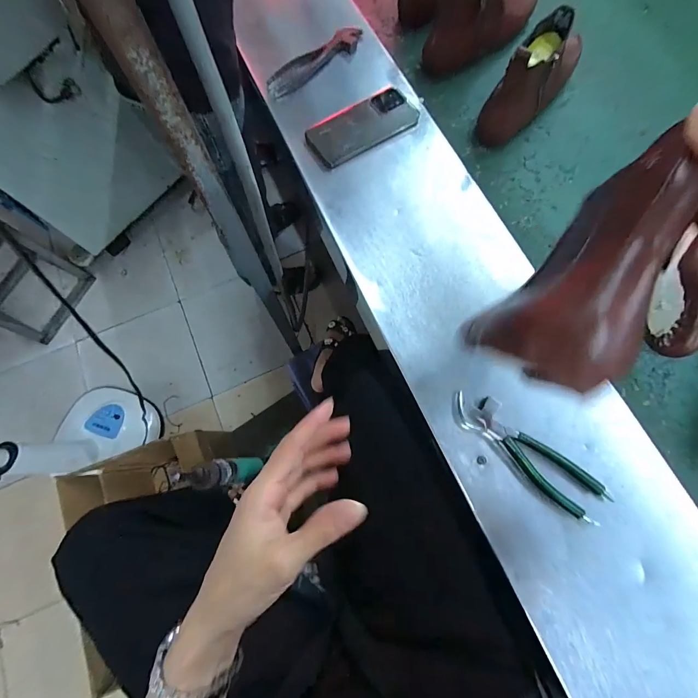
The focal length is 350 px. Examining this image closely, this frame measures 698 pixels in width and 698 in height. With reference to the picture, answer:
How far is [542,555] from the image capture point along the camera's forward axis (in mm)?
385

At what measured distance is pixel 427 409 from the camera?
1.424ft

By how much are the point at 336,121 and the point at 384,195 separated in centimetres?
14.3

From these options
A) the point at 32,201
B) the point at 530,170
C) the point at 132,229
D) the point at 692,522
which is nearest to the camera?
the point at 692,522

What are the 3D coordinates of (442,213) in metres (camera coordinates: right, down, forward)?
(0.137, -0.199, 0.511)

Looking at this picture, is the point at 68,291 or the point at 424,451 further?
the point at 68,291

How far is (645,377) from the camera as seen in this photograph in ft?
1.533

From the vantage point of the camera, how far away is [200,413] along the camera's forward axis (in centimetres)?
121.3

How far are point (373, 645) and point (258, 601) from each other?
21.6 cm

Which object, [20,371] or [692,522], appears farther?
[20,371]

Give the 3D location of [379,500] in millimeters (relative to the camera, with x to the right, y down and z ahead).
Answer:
(38, 184, 423)

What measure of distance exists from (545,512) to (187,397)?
1.137 meters

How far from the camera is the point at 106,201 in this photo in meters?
1.204

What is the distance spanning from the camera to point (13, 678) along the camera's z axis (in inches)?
41.06

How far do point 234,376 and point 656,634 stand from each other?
3.833 ft

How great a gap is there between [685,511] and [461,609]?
274 mm

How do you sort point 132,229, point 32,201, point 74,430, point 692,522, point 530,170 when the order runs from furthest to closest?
point 132,229 > point 74,430 > point 32,201 > point 530,170 > point 692,522

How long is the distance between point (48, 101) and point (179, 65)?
98.3cm

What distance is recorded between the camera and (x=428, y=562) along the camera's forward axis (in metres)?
0.372

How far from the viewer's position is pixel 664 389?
0.461m

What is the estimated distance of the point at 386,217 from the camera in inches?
20.25

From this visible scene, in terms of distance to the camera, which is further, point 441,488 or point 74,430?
point 74,430

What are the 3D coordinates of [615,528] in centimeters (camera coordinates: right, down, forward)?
(29.4, 19.9, 38.5)
